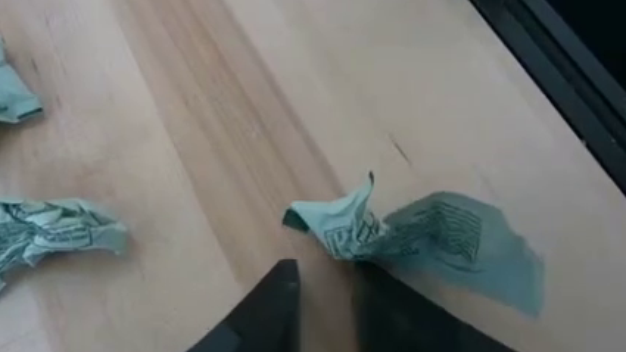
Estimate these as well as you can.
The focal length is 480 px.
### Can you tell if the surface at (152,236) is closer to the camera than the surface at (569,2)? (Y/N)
Y

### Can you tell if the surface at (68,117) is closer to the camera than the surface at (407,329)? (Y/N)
N

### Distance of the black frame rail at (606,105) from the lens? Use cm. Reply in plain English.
13.7 centimeters or so.

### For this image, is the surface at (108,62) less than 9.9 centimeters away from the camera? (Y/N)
N

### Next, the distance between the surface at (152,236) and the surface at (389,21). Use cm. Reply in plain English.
Straight line: 9.0 centimeters.

